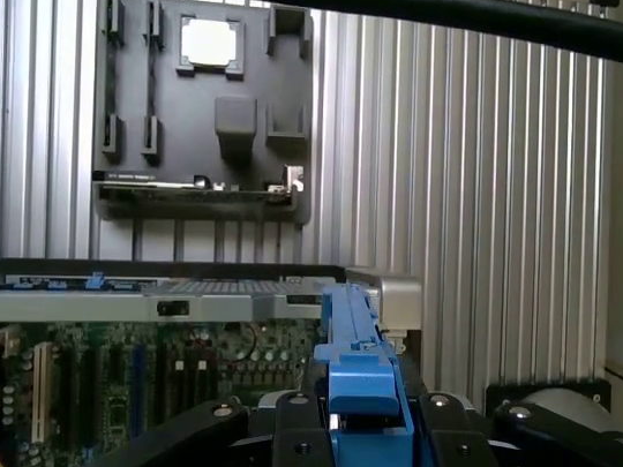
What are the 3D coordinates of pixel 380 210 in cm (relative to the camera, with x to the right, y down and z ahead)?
(7.4, -2.4, 48.9)

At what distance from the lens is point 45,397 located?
40.1 cm

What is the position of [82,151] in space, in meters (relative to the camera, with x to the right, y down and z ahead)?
(-0.220, -0.079, 0.443)

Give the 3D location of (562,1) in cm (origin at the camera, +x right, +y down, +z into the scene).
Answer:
(30.2, -27.9, 54.4)

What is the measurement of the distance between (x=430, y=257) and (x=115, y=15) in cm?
39.1

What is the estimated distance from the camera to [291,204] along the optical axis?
1.418ft

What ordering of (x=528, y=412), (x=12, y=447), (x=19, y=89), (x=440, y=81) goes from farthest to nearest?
(x=440, y=81)
(x=19, y=89)
(x=12, y=447)
(x=528, y=412)

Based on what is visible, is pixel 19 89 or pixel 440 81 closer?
pixel 19 89

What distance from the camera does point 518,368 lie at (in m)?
0.52

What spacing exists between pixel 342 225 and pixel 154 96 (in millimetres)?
225

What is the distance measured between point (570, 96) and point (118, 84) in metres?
0.51

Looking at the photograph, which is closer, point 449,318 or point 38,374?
point 38,374

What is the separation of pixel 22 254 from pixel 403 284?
355mm

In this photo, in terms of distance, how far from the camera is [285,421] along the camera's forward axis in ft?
0.32

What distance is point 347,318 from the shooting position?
0.565 feet

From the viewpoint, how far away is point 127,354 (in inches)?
16.78

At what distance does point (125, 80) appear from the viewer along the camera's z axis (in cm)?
44.1

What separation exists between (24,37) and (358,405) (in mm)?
489

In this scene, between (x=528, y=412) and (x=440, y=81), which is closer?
(x=528, y=412)

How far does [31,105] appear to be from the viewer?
43.6 cm

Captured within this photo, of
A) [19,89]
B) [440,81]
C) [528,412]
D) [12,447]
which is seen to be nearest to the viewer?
[528,412]

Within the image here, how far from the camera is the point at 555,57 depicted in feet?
1.78
